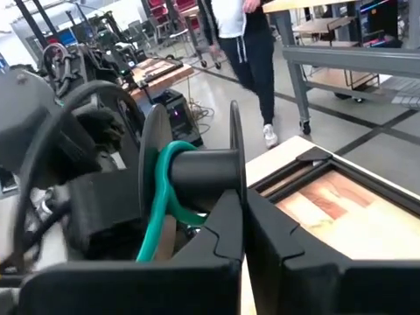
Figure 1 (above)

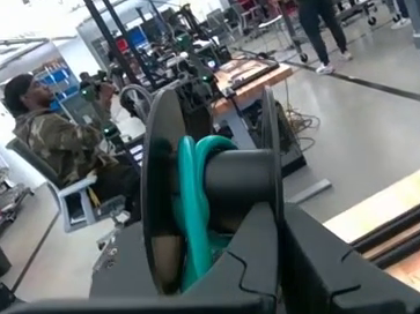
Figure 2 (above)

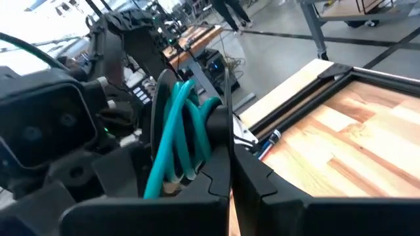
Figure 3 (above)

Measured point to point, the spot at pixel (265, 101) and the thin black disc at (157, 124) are 0.60 metres apart.
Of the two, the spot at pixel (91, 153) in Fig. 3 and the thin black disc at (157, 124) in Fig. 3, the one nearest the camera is the thin black disc at (157, 124) in Fig. 3.
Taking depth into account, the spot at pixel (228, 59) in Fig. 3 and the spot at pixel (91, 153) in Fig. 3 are 3.45 metres apart.
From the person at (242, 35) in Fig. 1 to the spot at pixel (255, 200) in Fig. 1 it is 2.16 metres.
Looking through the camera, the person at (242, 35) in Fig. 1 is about 2.04 metres away.
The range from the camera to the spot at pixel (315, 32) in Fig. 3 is 1.80 metres.
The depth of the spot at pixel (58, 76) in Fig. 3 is 0.13 metres.
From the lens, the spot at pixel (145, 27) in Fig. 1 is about 4.75 metres away.
